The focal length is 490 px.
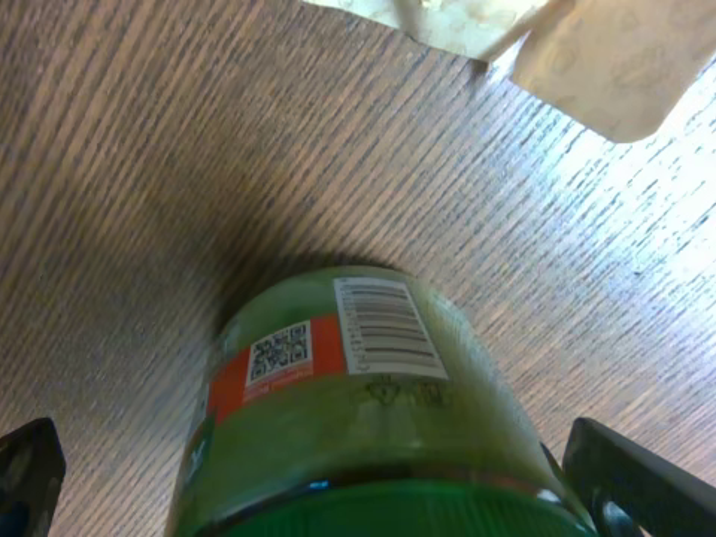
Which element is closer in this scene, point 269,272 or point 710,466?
point 269,272

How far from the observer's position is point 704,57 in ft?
0.231

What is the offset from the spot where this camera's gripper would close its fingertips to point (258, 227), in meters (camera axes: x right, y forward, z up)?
(-0.014, 0.010, 0.044)

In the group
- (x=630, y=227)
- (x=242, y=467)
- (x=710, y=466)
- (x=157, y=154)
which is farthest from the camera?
(x=710, y=466)

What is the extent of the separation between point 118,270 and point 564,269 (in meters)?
0.104

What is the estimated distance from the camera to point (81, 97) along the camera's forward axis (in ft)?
0.290

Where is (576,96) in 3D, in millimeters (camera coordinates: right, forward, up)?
(37, 84, 29)

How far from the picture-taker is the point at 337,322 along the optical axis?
0.283ft

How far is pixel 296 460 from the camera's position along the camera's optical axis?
61mm

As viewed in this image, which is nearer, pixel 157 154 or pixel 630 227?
pixel 157 154

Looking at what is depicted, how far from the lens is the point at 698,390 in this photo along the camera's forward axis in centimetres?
14.2

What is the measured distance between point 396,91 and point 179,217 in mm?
52

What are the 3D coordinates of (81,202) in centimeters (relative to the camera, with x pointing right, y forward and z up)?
(-5.8, 9.7, 1.4)

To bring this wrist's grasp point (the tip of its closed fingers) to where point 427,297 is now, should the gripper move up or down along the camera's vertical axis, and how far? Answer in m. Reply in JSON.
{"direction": "up", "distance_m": 0.028}

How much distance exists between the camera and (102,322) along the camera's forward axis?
110mm

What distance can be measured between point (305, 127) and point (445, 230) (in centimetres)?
3.9

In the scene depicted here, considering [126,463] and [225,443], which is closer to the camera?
[225,443]

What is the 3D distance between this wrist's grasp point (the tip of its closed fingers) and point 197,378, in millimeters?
42

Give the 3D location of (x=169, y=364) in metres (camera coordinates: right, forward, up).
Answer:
(-0.047, 0.117, -0.024)

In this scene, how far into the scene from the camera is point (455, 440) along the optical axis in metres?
0.063

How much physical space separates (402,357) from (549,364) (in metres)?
0.070

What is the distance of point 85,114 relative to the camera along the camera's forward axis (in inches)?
3.54

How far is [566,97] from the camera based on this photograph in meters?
0.086

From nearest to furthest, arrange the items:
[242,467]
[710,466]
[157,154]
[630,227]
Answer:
[242,467] → [157,154] → [630,227] → [710,466]

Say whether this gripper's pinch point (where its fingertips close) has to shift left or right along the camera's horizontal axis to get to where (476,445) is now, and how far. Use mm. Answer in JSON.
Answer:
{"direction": "right", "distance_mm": 23}

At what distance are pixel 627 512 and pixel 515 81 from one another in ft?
0.242

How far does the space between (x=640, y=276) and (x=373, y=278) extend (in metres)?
0.068
